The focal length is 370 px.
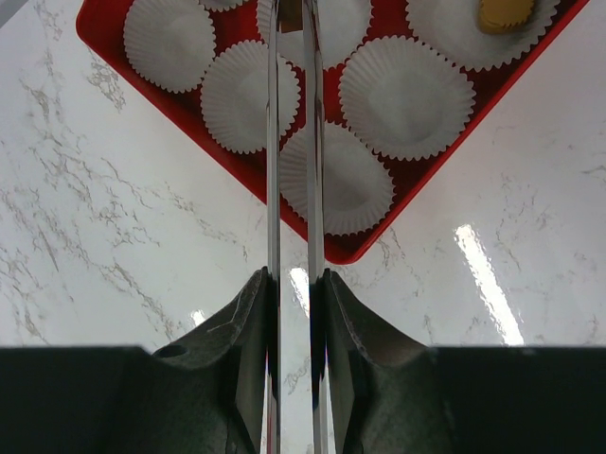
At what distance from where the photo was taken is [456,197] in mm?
244

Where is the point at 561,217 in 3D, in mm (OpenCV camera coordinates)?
(160, -7, 226)

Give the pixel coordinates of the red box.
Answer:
(410,180)

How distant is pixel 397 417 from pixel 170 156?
0.990 ft

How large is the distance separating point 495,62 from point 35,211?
41.8cm

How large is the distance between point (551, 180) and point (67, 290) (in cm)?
42.5

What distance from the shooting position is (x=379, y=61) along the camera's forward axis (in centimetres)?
22.3

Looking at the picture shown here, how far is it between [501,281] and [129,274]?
307mm

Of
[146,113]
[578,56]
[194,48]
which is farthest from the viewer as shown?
[146,113]

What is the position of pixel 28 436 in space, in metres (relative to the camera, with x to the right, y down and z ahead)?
(-0.022, 0.017, 0.029)

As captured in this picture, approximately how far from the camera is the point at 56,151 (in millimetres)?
352

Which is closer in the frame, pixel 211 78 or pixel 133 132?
pixel 211 78

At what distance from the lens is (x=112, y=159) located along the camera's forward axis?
33.1 cm

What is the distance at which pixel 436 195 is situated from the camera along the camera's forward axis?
0.813ft

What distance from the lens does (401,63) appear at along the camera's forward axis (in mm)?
220

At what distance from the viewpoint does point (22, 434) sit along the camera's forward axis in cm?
3.0

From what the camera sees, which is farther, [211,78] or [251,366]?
[211,78]

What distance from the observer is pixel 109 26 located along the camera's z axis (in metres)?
0.265
